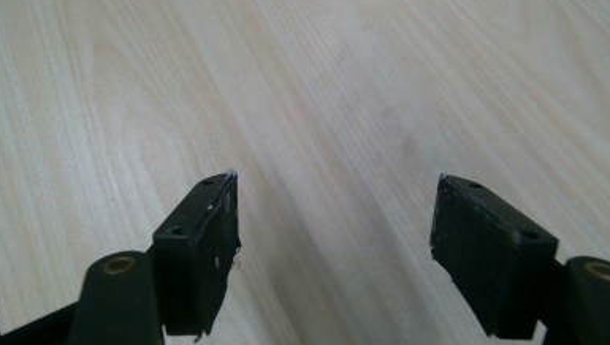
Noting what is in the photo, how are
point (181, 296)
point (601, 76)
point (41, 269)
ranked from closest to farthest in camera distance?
1. point (181, 296)
2. point (41, 269)
3. point (601, 76)

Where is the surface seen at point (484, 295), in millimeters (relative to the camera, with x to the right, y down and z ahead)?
(39, 27, 76)

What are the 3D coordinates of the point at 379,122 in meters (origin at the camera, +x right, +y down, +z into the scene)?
(0.030, -0.020, 0.139)

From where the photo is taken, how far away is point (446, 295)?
0.12 metres

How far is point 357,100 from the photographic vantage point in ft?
0.46

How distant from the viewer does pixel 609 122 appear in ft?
0.46

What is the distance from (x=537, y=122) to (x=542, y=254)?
96 mm

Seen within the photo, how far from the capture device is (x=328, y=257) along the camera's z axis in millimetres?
126

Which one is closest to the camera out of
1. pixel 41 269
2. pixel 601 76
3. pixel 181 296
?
pixel 181 296

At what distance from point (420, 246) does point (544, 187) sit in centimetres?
5.5

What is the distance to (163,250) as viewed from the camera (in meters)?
0.07

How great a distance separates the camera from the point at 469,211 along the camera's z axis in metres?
0.08

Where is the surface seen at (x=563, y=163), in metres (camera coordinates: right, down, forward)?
(0.102, -0.003, 0.136)

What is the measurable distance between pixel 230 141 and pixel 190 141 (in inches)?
0.63

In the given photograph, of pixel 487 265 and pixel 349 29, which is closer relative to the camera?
pixel 487 265

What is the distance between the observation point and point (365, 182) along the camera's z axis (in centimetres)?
13.3

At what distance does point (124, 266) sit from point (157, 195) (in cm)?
7.1

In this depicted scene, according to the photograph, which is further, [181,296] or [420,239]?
[420,239]

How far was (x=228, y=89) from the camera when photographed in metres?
0.14

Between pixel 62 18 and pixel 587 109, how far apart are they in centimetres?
22.9

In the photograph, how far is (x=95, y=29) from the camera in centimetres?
15.0

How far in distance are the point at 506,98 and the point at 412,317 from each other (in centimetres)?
9.6

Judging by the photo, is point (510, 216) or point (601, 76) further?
point (601, 76)
